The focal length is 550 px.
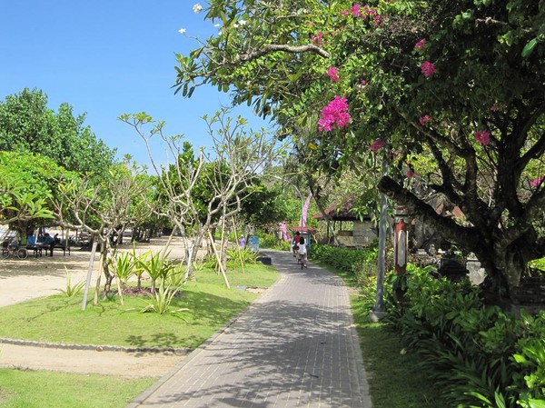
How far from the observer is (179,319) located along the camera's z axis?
36.0 ft

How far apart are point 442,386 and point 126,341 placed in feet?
17.2

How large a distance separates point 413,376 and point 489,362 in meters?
1.86

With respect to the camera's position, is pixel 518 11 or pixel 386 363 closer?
pixel 518 11

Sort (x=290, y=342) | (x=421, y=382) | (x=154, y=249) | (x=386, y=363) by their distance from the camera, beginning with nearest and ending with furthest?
(x=421, y=382) → (x=386, y=363) → (x=290, y=342) → (x=154, y=249)

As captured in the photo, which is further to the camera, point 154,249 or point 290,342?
point 154,249

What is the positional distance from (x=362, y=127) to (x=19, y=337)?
21.8 ft

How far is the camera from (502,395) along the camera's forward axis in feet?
15.4

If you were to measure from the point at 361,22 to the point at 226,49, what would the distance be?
5.72ft

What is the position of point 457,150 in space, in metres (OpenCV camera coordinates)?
(2.55, -0.74, 7.57)

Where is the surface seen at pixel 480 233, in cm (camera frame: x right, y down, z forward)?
(273, 38, 719)

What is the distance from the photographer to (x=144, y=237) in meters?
61.5

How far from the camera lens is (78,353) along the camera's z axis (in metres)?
8.45

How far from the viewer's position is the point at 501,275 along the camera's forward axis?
22.9ft

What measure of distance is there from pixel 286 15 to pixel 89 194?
633 inches

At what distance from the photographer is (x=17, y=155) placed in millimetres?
21203

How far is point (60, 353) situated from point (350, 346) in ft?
15.6

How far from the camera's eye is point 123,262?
11961mm

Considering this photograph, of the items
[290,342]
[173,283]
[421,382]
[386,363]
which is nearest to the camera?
[421,382]

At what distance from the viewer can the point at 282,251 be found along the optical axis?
53.2m

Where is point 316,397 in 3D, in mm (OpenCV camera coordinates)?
(514, 2255, 6383)

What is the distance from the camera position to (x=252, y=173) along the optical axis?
22359 mm

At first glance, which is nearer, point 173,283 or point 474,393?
point 474,393
